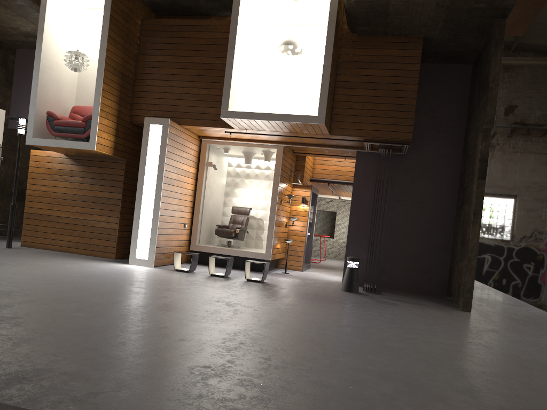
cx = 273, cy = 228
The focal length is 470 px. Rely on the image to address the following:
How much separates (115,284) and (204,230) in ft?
16.0

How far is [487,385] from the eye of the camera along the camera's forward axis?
3.96 m

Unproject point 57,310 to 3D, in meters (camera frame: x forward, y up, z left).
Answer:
(4.92, -0.86, 2.25)

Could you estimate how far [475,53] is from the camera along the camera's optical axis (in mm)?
9621

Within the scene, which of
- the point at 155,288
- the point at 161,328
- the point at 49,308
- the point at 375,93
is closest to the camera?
the point at 161,328

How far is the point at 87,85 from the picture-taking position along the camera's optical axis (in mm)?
10742

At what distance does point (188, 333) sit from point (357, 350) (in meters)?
1.65

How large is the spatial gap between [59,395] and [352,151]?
30.4 feet

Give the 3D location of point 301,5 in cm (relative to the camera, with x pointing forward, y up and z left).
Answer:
(960, 453, -57)

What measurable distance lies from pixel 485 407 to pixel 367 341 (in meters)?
1.78

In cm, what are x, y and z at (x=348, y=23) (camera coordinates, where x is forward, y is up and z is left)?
(914, 396, -145)

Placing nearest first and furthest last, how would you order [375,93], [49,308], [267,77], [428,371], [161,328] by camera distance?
[428,371] < [161,328] < [49,308] < [375,93] < [267,77]

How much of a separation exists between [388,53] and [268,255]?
501 centimetres

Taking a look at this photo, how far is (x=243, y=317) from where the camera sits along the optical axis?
5.66 m

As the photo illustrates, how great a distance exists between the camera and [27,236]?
11006mm

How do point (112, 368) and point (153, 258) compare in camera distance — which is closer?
point (112, 368)

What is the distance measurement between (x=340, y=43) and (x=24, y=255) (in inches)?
298

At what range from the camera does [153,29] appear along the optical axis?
10371 millimetres

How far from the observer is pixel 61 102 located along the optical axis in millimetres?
10368

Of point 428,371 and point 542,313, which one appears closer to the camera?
point 428,371

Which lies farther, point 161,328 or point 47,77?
point 47,77

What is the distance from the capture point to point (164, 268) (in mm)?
9748

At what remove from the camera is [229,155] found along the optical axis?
42.1 feet
